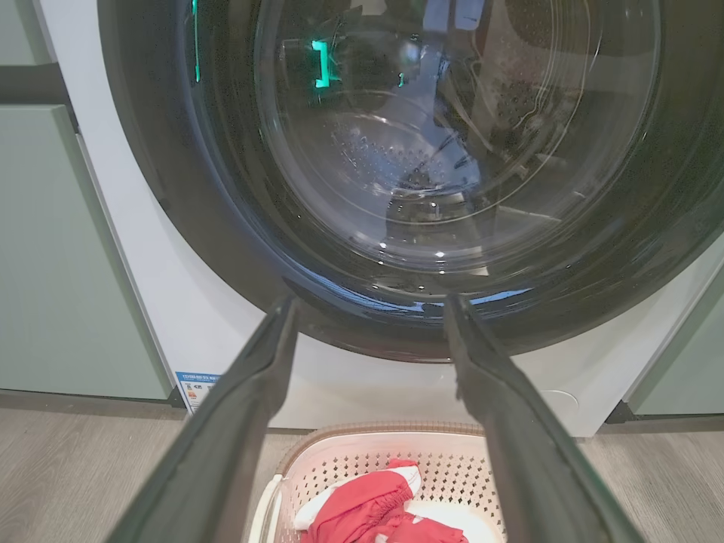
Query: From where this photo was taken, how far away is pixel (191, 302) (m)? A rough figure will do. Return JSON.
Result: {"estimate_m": 0.41}
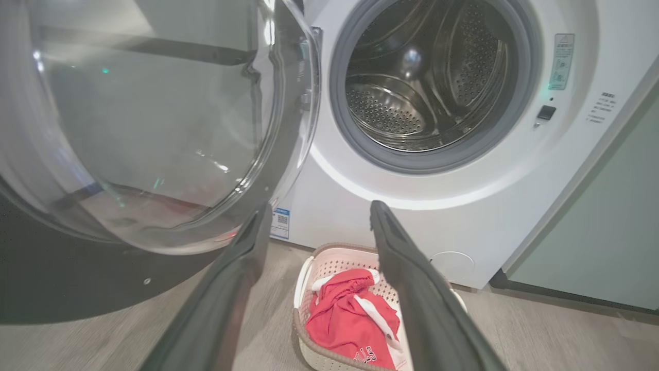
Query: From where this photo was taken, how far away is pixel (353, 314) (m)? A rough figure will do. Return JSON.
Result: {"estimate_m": 0.48}
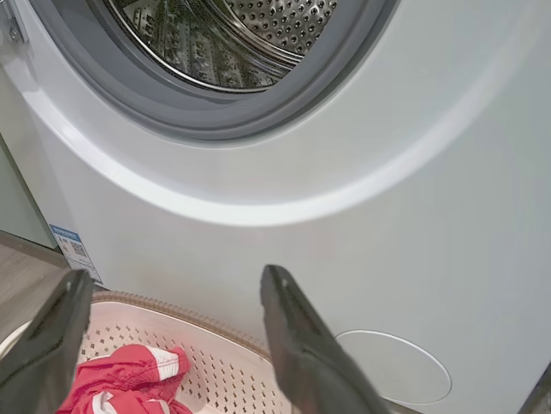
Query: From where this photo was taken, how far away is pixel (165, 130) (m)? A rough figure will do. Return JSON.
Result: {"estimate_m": 0.39}
